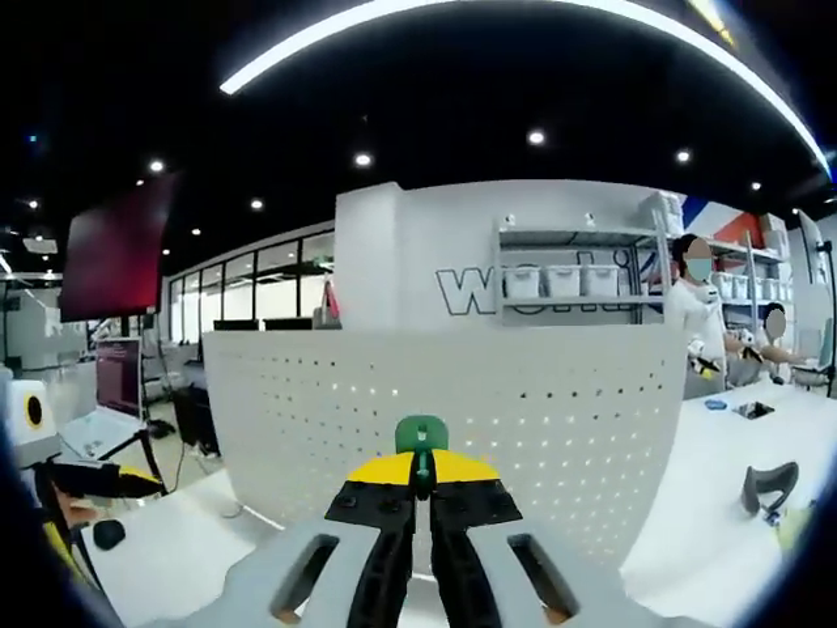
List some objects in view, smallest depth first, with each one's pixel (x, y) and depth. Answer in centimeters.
white perforated board: [578, 424], 23.0 cm
white storage bin: [602, 280], 180.1 cm
white storage bin: [563, 281], 192.0 cm
white storage bin: [522, 283], 201.9 cm
metal shelving unit: [509, 237], 213.3 cm
black monitor: [230, 325], 241.6 cm
black monitor: [292, 323], 353.0 cm

